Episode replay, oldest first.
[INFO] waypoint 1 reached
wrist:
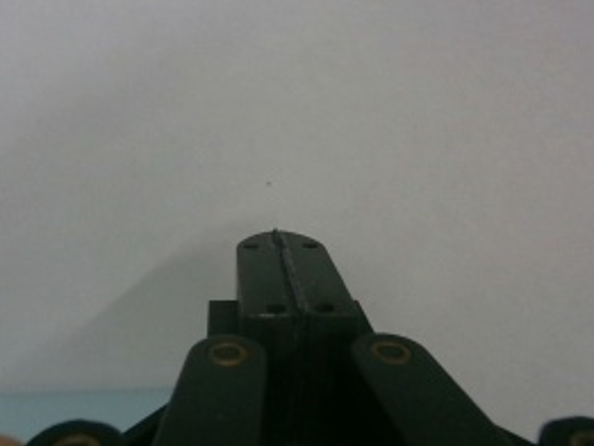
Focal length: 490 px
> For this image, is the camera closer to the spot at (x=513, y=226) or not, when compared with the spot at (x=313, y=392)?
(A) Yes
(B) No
(B)
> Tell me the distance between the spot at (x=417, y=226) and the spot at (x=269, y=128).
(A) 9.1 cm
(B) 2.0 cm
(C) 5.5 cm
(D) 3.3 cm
(C)
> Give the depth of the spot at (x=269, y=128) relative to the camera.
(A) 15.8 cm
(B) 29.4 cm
(A)
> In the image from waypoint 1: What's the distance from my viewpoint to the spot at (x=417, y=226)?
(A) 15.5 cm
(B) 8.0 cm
(A)
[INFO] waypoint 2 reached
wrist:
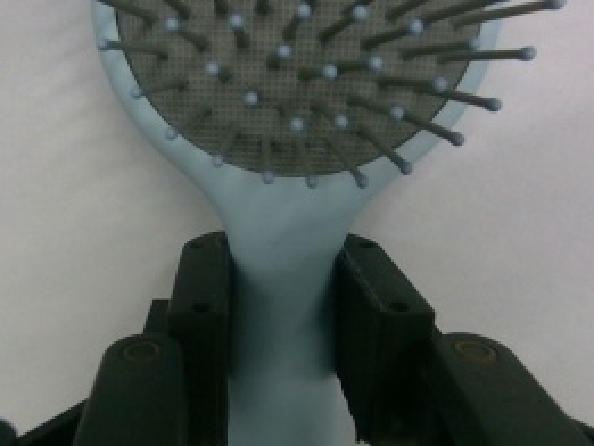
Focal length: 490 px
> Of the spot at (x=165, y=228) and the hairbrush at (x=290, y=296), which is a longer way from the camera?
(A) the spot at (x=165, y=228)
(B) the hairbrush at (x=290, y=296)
(A)
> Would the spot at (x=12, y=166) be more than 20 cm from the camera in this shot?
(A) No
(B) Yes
(A)
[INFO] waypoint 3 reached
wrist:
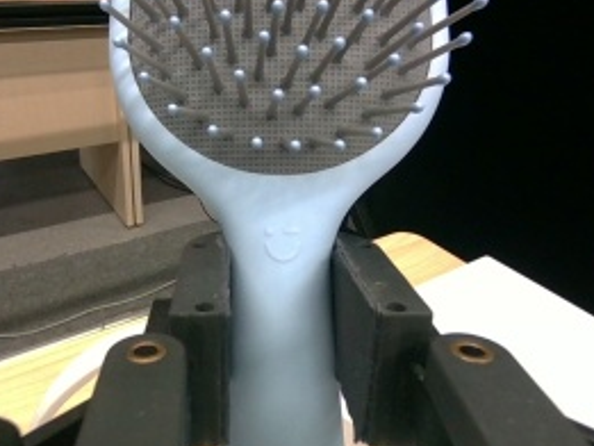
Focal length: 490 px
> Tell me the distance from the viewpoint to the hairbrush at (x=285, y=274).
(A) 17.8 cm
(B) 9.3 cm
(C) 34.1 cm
(B)
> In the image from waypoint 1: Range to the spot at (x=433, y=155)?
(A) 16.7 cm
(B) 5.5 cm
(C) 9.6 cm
(A)
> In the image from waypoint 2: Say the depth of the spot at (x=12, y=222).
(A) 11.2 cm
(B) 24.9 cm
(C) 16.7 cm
(A)
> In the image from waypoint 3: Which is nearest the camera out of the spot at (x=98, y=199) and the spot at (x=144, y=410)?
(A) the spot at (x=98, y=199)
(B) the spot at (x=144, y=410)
(B)
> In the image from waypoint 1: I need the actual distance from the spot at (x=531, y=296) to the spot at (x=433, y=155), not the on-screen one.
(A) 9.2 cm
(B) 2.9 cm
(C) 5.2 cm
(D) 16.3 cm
(C)
